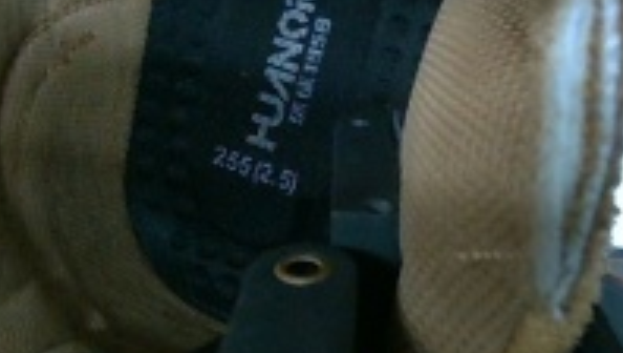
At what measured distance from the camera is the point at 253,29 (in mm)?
157

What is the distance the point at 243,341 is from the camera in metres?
0.064

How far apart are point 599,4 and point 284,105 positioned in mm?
107

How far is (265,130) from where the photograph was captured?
0.531 ft

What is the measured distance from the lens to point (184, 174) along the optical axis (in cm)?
16.7

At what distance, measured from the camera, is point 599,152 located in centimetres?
6.1

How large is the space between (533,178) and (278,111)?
0.334 feet

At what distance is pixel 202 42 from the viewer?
15.9 cm

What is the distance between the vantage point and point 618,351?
61 millimetres

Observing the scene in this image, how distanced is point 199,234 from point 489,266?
0.365 feet

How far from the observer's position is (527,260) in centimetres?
6.6

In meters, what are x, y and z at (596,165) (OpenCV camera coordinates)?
(0.026, -0.001, 0.062)

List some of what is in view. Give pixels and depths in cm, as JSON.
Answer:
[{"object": "black size label", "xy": [272, 77], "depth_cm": 15.9}]

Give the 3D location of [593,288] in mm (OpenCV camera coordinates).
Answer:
(28, 11, 66)
